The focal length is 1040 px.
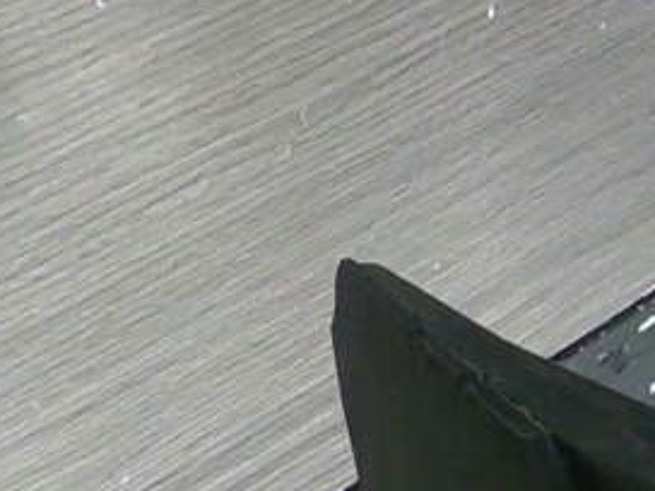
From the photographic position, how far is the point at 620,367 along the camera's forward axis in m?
0.411

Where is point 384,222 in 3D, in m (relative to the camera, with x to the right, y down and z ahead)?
(0.015, -0.007, 0.316)

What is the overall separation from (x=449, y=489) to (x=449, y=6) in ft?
0.719

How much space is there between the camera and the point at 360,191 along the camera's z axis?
1.008 feet

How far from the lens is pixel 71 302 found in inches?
10.16

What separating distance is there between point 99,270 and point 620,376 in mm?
224

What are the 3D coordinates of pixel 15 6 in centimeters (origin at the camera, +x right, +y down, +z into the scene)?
(-7.0, -5.4, 22.4)

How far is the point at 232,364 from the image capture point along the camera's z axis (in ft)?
0.977

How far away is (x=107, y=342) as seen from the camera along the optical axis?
26.9 cm

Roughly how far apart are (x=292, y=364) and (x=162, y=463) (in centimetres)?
4.8

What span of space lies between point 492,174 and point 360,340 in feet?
0.679

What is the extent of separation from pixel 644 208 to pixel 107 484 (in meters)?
0.213

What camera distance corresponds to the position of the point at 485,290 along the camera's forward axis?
35.4 centimetres

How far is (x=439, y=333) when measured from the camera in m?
0.116

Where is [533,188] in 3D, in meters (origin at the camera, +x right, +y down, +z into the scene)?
(0.063, -0.019, 0.352)

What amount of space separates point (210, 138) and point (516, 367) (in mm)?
173

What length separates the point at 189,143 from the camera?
0.870 feet

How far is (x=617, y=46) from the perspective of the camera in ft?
1.170
